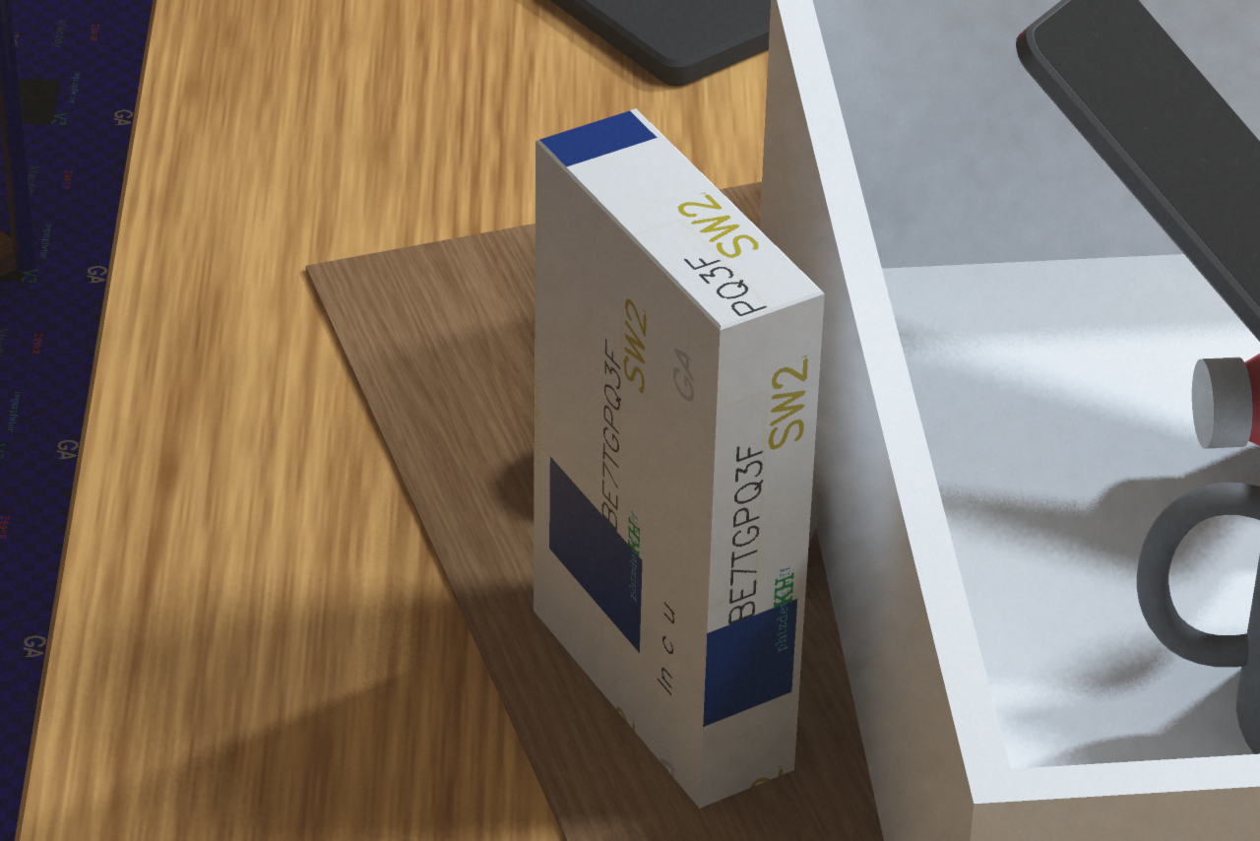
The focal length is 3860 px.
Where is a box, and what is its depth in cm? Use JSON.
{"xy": [672, 451], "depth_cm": 111.6}
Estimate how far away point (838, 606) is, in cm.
124.3
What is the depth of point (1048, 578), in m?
1.263
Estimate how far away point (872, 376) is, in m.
1.155
